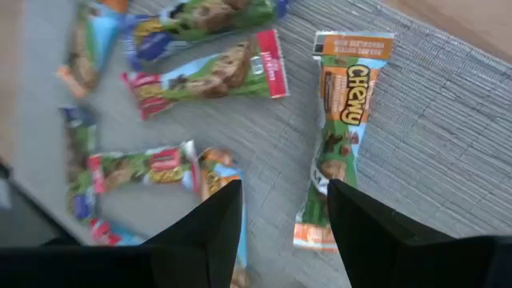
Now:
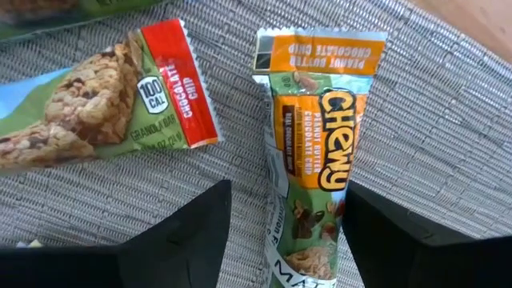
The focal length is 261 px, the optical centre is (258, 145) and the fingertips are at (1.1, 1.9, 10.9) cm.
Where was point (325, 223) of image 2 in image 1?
[343, 145]
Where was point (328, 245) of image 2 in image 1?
[345, 161]
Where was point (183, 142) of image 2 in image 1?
[268, 93]
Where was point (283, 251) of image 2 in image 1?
[318, 162]
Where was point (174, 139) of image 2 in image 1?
[264, 90]
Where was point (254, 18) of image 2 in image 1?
[315, 29]
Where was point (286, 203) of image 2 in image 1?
[323, 132]
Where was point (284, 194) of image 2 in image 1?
[322, 126]
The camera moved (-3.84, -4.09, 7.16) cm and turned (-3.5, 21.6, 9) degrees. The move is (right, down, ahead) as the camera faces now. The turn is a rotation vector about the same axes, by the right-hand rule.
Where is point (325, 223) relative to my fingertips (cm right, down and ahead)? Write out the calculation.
Match in image 1: (343, 145)
Lens distortion: small
Corrected for the turn = (343, 145) rotated by (3.5, -21.6, -9) degrees = (240, 124)
Shift in y = 124 − 223 = -99 px
Pixels from centre = 124 − 145 = -21 px
Depth = (focal length × move down − pixels from centre × move ahead) / shift = (261 × (-4.09) − (-21) × 7.16) / (-99) = (-1067.49 − (-150.36)) / (-99) = -917.13 / (-99) = 9.3 cm
Right of the camera = (x − centre x) × depth / focal length = (325 − 258) × 9.3 / 261 = 2.4 cm
Down from the camera = (y − centre y) × depth / focal length = (223 − 145) × 9.3 / 261 = 2.8 cm
From the fingertips = (right, down, depth) − fingertips = (2.4, 2.8, 9.3) − (1.1, 1.9, 10.9) = (1.3, 0.9, -1.6) cm
Would closing now pinch that exact spot? yes
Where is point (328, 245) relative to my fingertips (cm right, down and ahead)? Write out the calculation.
Match in image 1: (345, 161)
Lens distortion: small
Corrected for the turn = (345, 161) rotated by (3.5, -21.6, -9) degrees = (244, 139)
Shift in y = 139 − 245 = -106 px
Pixels from centre = 139 − 145 = -6 px
Depth = (focal length × move down − pixels from centre × move ahead) / shift = (261 × (-4.09) − (-6) × 7.16) / (-106) = (-1067.49 − (-42.96)) / (-106) = -1024.53 / (-106) = 9.7 cm
Right of the camera = (x − centre x) × depth / focal length = (328 − 258) × 9.7 / 261 = 2.6 cm
Down from the camera = (y − centre y) × depth / focal length = (245 − 145) × 9.7 / 261 = 3.7 cm
From the fingertips = (right, down, depth) − fingertips = (2.6, 3.7, 9.7) − (1.1, 1.9, 10.9) = (1.5, 1.8, -1.2) cm
Would closing now pinch that exact spot? maybe
